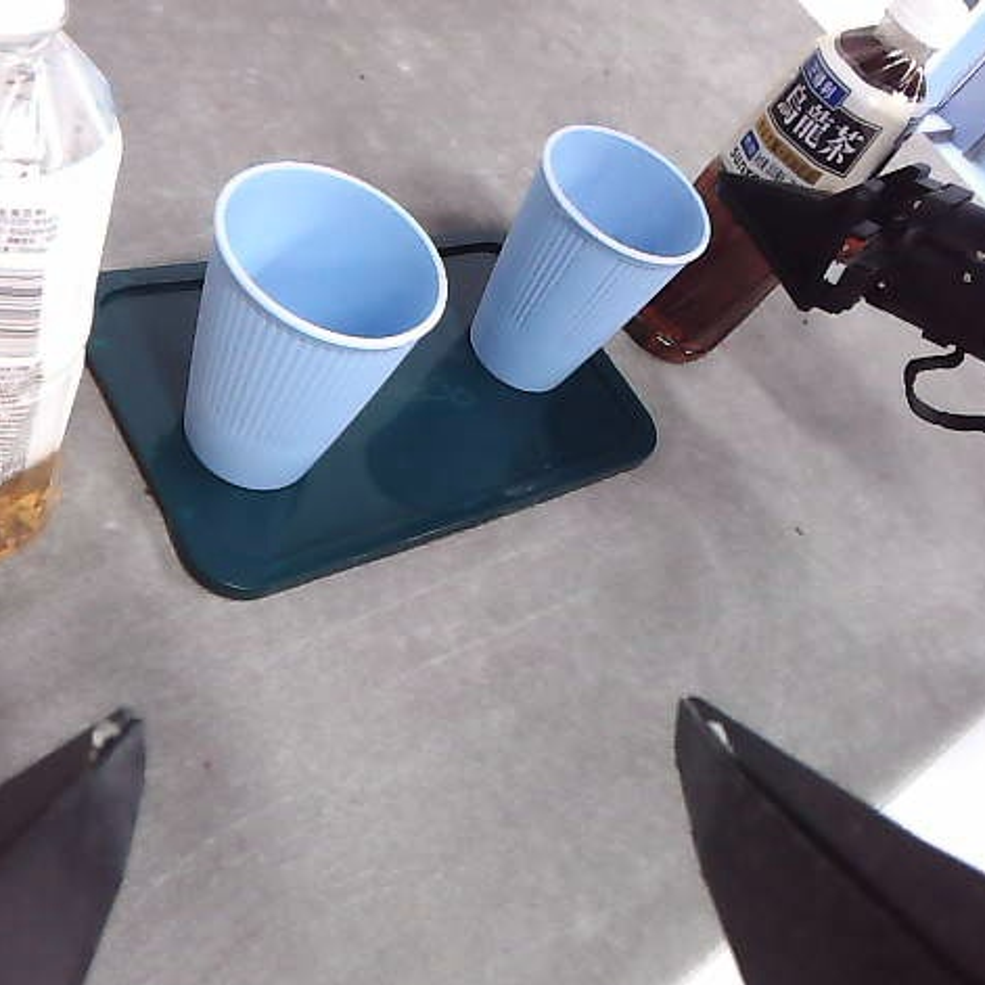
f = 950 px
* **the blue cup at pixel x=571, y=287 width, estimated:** 70 mm.
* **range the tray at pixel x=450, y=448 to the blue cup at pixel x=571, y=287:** 91 mm.
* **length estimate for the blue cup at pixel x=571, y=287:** 123 mm.
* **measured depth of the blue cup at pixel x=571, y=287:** 420 mm.
